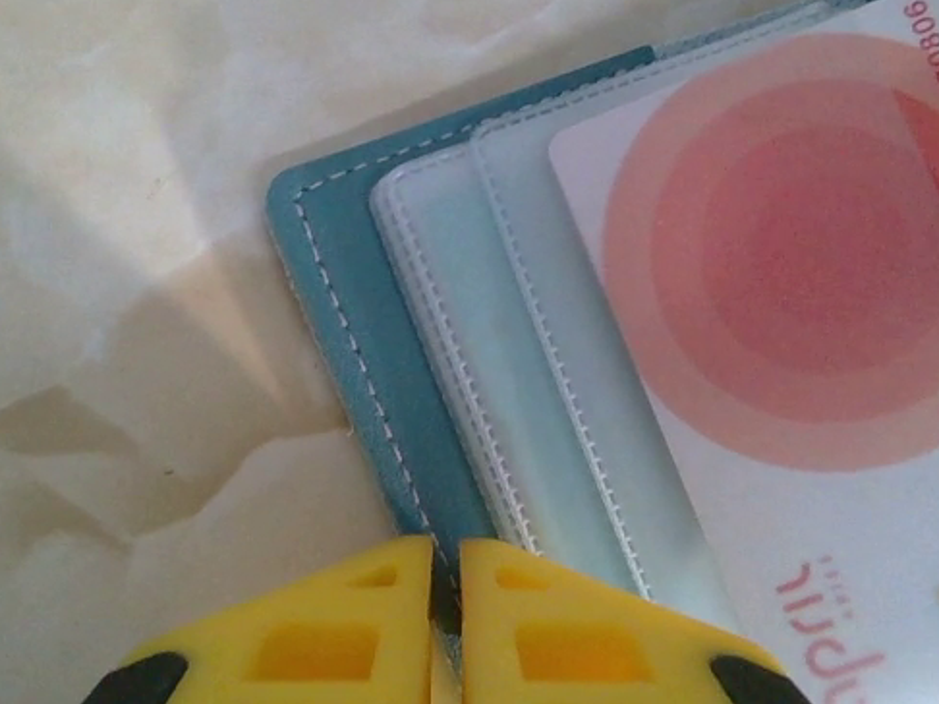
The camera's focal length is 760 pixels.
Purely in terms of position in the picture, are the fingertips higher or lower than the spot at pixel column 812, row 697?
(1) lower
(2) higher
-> 2
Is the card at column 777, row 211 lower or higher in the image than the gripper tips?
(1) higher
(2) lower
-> 1
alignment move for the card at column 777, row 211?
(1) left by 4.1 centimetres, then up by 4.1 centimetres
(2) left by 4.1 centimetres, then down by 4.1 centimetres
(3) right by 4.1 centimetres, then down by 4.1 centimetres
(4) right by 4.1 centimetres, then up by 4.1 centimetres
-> 4
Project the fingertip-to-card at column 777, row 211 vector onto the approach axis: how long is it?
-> 2.0 centimetres
